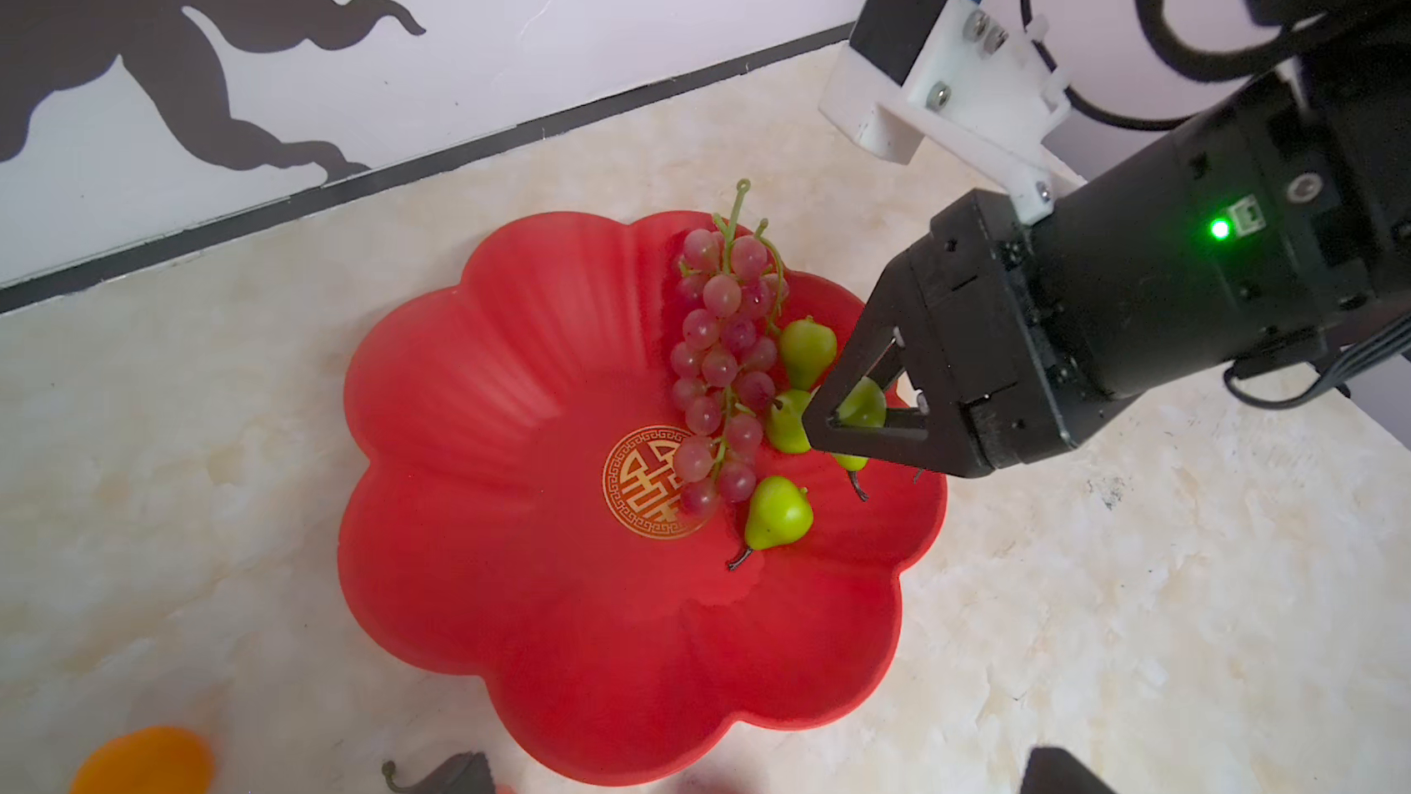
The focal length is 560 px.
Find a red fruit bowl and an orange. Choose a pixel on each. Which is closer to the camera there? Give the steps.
Red fruit bowl: at (524, 569), depth ≈ 24.4 cm
Orange: at (141, 785), depth ≈ 17.4 cm
Comparison: 17.4 < 24.4
Closer: orange
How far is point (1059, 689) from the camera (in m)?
0.283
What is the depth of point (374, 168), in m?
0.357
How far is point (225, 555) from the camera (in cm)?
22.9
